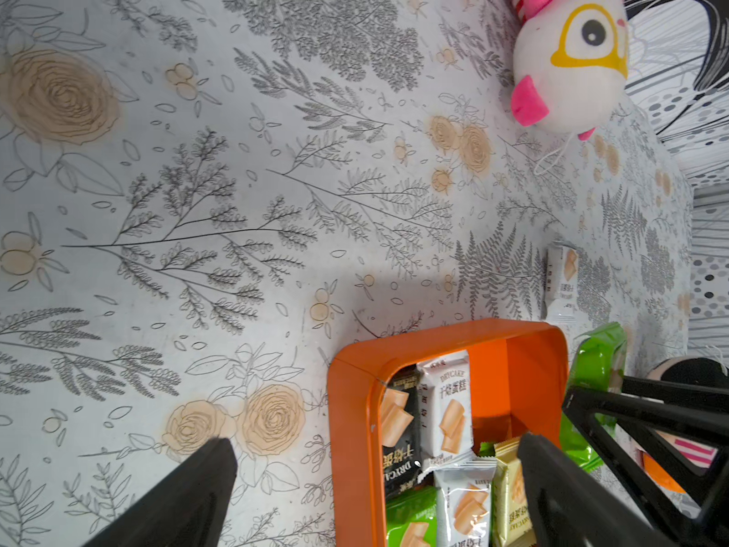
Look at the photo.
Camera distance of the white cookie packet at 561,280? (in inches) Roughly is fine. 13 in
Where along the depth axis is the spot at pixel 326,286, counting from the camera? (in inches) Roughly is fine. 8 in
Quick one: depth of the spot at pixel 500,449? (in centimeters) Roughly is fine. 24 cm
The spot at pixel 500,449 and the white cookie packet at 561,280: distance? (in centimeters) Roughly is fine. 18 cm
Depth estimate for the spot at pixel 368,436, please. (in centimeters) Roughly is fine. 16 cm
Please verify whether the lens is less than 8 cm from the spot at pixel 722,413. No
